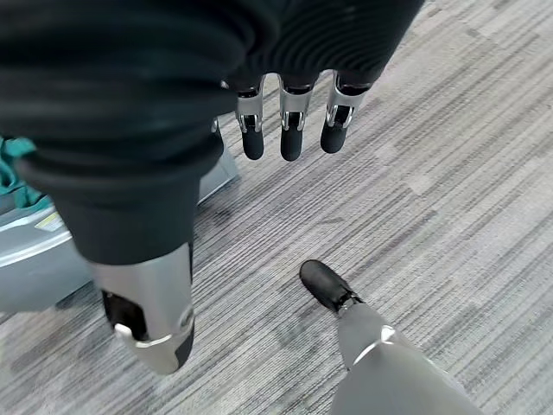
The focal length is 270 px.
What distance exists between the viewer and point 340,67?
0.282 feet

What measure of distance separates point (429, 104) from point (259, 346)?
693 mm

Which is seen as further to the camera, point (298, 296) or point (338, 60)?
point (298, 296)

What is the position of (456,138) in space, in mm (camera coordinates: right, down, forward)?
(453, -193, 643)

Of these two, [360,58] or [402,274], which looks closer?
[360,58]

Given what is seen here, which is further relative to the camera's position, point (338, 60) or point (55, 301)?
point (55, 301)

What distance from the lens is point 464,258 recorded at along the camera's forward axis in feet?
1.91

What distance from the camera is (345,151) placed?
0.65m

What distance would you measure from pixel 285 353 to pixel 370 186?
1.338ft

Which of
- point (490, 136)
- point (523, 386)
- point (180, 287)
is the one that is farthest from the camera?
point (490, 136)

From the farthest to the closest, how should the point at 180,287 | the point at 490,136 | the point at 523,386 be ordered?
the point at 490,136, the point at 523,386, the point at 180,287

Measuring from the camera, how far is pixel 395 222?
60.4 centimetres

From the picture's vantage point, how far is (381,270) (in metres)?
0.58

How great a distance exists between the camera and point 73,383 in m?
0.56

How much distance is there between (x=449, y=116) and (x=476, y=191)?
19.4 cm

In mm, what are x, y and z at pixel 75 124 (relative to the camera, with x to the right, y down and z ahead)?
(-32, -16, 47)

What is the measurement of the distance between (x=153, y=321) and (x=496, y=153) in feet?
2.67

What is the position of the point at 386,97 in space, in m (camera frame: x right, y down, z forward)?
(0.309, -0.310, 0.688)

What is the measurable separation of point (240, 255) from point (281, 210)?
0.452 ft

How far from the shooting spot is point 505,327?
54.5 cm

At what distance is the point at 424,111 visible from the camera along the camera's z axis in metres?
0.67

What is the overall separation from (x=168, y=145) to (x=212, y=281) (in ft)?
1.87

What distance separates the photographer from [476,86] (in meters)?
0.68
